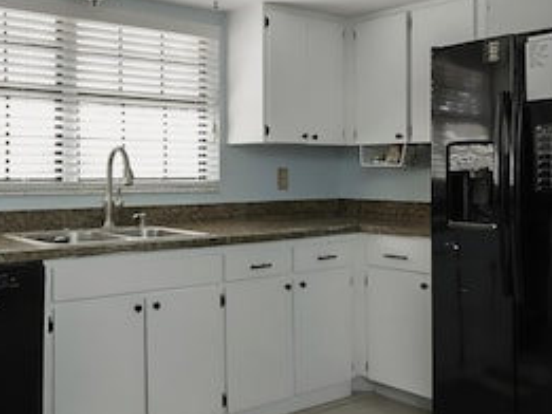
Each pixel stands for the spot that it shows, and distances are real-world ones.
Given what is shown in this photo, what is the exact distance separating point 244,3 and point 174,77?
56 centimetres

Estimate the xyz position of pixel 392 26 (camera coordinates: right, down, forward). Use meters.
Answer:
(0.63, -1.03, 4.02)

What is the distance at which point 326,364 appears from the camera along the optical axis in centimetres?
372

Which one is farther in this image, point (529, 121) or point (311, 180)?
point (311, 180)

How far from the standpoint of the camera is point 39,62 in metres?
3.13

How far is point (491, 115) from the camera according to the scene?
310cm

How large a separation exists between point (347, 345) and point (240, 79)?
5.06 ft

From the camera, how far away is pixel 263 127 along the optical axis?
3799mm

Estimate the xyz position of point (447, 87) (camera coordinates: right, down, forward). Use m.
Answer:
(0.74, -0.55, 3.27)

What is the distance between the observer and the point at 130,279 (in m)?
2.80

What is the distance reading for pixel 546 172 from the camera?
2.96m

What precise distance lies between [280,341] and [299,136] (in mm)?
1173

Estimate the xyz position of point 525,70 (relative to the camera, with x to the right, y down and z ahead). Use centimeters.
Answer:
(97, -56, 300)

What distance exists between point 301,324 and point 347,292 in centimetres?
39

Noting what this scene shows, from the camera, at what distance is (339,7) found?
396 centimetres

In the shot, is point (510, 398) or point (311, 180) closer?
point (510, 398)

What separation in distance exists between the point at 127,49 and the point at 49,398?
5.98 feet

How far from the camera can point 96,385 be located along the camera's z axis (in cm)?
274

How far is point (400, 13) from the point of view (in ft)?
13.0

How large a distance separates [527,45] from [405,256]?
1201 millimetres

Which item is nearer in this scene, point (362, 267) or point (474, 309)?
point (474, 309)
